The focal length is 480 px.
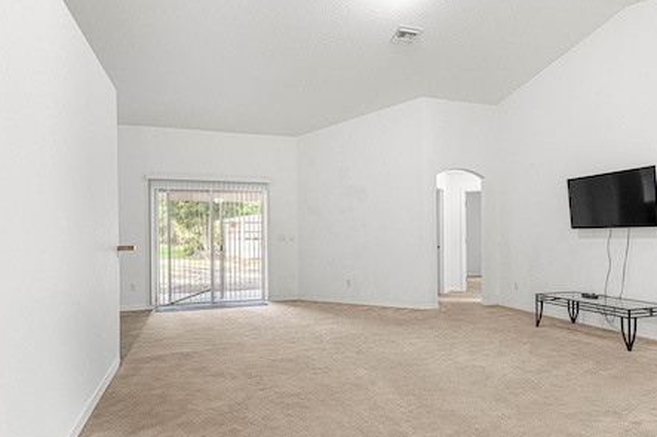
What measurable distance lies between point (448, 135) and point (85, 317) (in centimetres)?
541

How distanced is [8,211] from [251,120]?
582 centimetres

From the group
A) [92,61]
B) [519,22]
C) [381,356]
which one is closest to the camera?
[92,61]

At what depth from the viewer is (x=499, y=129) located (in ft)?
23.7

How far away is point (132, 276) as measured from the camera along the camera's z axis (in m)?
7.38

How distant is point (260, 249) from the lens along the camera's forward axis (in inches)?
322

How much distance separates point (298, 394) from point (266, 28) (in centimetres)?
370

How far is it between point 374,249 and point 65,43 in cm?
521

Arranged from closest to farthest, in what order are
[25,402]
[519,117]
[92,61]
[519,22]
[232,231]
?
[25,402] < [92,61] < [519,22] < [519,117] < [232,231]

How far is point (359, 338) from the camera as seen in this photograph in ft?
16.4

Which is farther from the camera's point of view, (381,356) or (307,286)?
(307,286)

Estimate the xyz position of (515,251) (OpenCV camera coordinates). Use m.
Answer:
(2.71, 0.48, 6.85)

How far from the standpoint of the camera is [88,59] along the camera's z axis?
3.06 metres

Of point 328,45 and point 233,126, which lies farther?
point 233,126

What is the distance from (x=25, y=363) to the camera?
1.92 metres

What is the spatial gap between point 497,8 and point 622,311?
3.30 metres

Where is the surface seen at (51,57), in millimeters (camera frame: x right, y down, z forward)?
(-1309, -763, 2326)

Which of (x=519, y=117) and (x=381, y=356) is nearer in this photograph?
(x=381, y=356)

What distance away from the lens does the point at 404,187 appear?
6.82 meters

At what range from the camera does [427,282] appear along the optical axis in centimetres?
659

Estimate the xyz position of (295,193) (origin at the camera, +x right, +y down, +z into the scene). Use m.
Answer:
(-0.55, -0.43, 8.29)

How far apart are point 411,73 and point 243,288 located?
4.42 meters

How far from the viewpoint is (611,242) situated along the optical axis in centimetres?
529
